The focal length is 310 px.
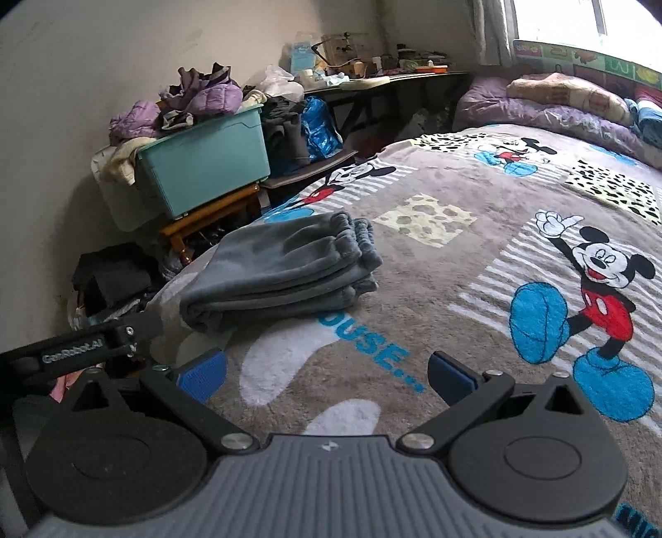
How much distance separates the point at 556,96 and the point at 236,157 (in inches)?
52.61

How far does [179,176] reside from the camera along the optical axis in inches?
37.25

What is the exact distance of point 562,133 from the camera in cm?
82.3

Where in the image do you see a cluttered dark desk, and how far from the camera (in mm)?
(397,79), 1128 mm

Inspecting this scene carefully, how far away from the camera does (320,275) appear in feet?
1.119

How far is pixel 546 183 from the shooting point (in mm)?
539

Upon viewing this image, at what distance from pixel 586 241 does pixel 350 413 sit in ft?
1.489

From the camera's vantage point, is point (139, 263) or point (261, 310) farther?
point (139, 263)

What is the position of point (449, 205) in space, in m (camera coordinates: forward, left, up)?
(0.525, -0.221, 0.139)

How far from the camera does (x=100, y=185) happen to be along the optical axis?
0.969 metres

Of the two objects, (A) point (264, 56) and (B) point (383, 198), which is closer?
(B) point (383, 198)

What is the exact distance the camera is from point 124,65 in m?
0.897

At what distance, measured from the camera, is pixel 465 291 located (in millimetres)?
348

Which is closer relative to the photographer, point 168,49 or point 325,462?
point 325,462

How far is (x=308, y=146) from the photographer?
45.48 inches

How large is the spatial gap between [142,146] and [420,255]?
0.935 m

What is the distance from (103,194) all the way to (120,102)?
44.4 cm

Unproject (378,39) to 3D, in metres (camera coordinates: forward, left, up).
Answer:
(1.601, -0.338, 1.644)
